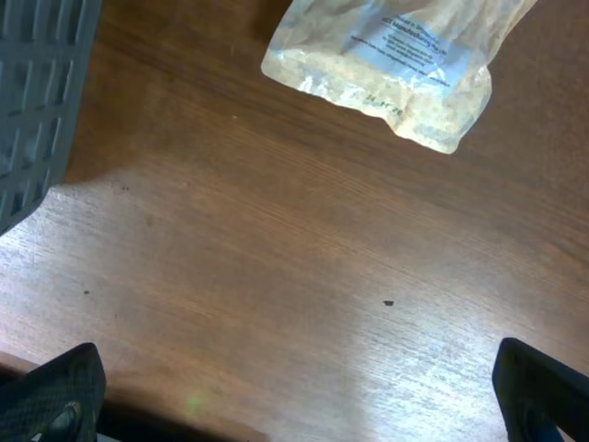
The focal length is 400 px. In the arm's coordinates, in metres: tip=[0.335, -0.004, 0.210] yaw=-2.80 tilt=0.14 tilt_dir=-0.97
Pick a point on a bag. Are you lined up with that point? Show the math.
Bag: at (392, 57)
Spot straight below the gripper: (312, 175)
Error right in the image ≈ 0.046 m
Error up in the image ≈ 0.082 m
Image right, in the arm's axes = (cos(yaw), sin(yaw)) = (cos(-2.80), sin(-2.80)) = (-0.942, -0.335)
Image up, in the arm's axes = (-sin(yaw), cos(yaw)) = (0.335, -0.942)
Move = error right × image right + error up × image up = 0.046 × (-0.942, -0.335) + 0.082 × (0.335, -0.942) = (-0.016, -0.093) m
Target = tip + move = (0.335, -0.004) + (-0.016, -0.093) = (0.319, -0.097) m
Length of the move = √((-0.016)² + (-0.093)²) = 0.094 m
Lined up (within 0.02 m)? 0.094 ≥ 0.02, so no
